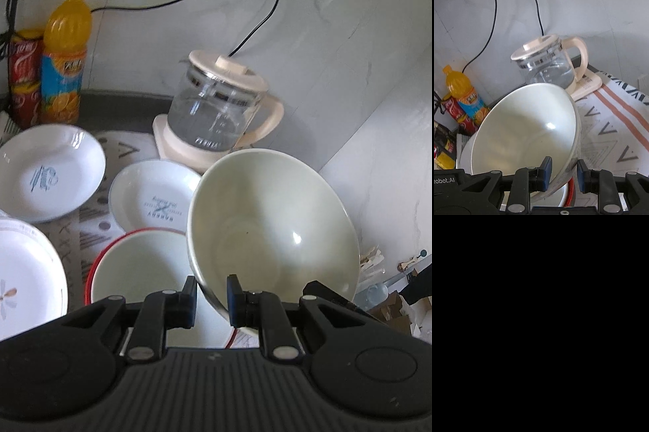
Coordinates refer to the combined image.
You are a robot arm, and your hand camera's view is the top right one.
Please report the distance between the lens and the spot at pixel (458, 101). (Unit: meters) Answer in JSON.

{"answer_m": 0.538}

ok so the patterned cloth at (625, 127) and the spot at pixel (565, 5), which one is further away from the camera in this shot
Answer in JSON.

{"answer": "spot at pixel (565, 5)"}

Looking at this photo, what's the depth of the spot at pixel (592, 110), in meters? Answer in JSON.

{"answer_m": 0.447}

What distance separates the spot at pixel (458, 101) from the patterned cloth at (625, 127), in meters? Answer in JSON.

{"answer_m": 0.545}

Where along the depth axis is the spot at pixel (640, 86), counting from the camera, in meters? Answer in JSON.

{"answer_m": 0.840}

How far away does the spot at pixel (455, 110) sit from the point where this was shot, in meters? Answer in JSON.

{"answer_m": 0.568}

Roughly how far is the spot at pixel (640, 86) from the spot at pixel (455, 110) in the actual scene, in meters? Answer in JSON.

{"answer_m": 0.978}

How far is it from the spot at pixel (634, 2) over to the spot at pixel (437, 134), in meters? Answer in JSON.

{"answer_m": 0.997}

